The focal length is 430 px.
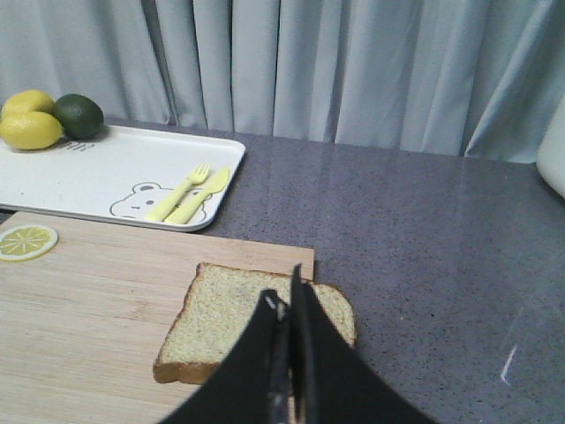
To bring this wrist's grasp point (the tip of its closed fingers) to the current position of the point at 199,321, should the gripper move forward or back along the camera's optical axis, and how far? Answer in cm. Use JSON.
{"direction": "forward", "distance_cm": 22.8}

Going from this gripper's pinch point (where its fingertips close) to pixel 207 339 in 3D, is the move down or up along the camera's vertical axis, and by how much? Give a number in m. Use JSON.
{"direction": "down", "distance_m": 0.072}

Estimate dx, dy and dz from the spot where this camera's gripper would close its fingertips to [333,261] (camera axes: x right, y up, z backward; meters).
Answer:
(0.056, -0.034, -0.364)

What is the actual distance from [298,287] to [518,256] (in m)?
0.493

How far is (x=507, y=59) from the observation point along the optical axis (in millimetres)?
707

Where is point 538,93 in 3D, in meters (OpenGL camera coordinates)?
(0.433, 0.182, -0.734)

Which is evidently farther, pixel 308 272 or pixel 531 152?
pixel 531 152

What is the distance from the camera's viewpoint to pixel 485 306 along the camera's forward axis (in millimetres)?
437

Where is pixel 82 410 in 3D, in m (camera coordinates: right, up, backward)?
(-0.131, -0.138, -0.291)

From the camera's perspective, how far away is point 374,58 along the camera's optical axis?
2.355 ft

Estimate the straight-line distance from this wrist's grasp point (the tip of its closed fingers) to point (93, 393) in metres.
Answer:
0.248

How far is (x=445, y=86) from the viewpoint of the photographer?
727 millimetres

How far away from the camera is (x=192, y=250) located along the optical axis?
1.471 feet

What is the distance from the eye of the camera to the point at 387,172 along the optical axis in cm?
69.6

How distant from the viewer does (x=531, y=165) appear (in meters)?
0.768

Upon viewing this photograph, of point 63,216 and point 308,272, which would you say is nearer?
point 308,272

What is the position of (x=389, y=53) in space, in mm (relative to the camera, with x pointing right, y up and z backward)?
(180, 242, -714)

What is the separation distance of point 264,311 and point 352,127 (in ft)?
2.348

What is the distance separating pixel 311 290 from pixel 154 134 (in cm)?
66.8

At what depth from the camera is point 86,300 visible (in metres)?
0.376

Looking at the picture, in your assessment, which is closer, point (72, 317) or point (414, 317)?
point (72, 317)

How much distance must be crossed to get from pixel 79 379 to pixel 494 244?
0.471m

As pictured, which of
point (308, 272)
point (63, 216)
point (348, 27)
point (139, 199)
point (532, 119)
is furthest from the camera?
point (532, 119)

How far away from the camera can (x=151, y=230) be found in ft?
1.549

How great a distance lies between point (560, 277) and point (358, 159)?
1.118 feet

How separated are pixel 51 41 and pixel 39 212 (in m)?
0.405

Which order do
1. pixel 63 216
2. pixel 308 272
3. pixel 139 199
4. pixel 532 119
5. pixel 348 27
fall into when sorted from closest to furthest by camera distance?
pixel 308 272 → pixel 63 216 → pixel 139 199 → pixel 348 27 → pixel 532 119
